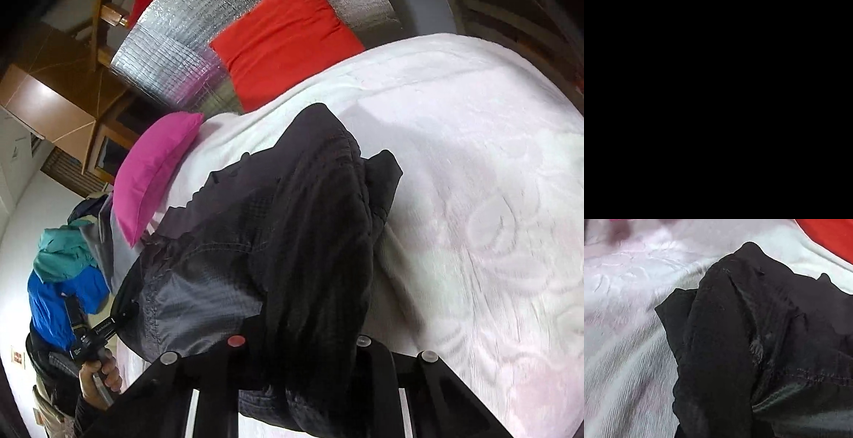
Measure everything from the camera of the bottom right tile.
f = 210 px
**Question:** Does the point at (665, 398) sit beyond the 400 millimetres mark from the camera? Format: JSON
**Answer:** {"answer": false}

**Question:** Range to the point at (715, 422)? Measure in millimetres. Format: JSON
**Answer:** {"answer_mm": 78}

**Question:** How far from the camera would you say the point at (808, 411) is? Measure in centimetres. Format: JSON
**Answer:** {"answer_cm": 13.2}

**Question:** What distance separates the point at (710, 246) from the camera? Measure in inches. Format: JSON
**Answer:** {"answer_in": 13.6}

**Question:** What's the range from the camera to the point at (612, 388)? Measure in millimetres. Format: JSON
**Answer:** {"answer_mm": 163}

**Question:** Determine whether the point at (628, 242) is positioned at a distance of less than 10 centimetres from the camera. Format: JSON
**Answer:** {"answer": false}

